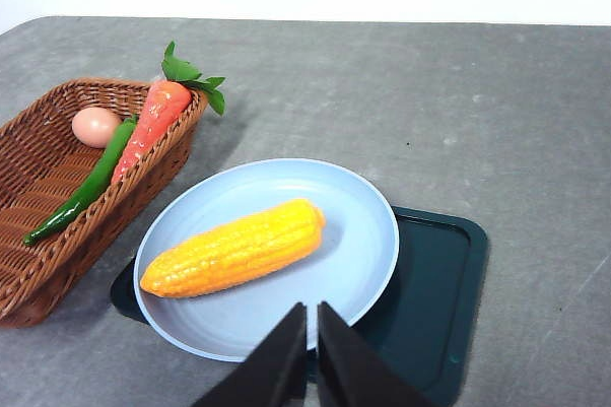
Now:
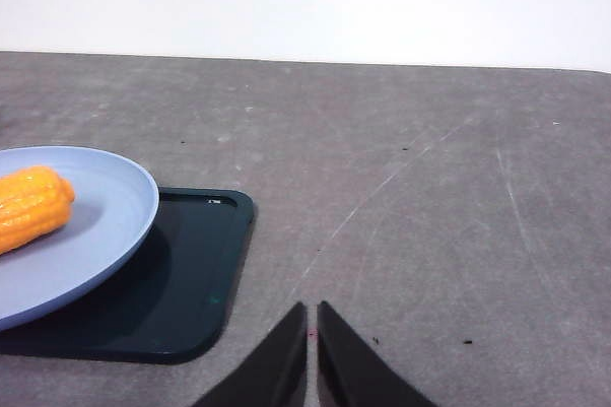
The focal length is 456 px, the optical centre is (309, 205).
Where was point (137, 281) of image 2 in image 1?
[378, 317]
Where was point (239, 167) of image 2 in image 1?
[468, 183]
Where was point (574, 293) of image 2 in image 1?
out of view
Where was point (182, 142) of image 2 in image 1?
[407, 144]
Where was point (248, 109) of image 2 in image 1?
[475, 98]
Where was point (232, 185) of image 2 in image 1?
[462, 206]
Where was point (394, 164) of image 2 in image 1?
out of view
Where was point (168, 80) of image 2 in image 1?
[390, 57]
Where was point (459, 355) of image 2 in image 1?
out of view
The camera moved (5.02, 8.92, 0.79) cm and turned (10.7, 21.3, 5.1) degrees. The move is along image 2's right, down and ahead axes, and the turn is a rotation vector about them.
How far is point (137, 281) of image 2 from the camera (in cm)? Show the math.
In image 1: (378, 317)
Lens distortion: small
Corrected for the turn = (378, 317) rotated by (-10.7, -21.3, -5.1) degrees = (220, 416)
Disparity in y = 416 - 281 = 135 px
Pixels from centre = 416 - 205 = 211 px
Depth = (focal length × move down - pixels from centre × move ahead) / disparity = (456 × 8.92 - 211 × 0.79) / 135 = (4067.52 - 166.69) / 135 = 3900.83 / 135 = 28.9 cm
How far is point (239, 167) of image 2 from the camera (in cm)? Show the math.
In image 1: (468, 183)
Lens distortion: small
Corrected for the turn = (468, 183) rotated by (-10.7, -21.3, -5.1) degrees = (294, 262)
Disparity in y = 262 - 167 = 95 px
Pixels from centre = 262 - 205 = 57 px
Depth = (focal length × move down - pixels from centre × move ahead) / disparity = (456 × 8.92 - 57 × 0.79) / 95 = (4067.52 - 45.03) / 95 = 4022.49 / 95 = 42.3 cm
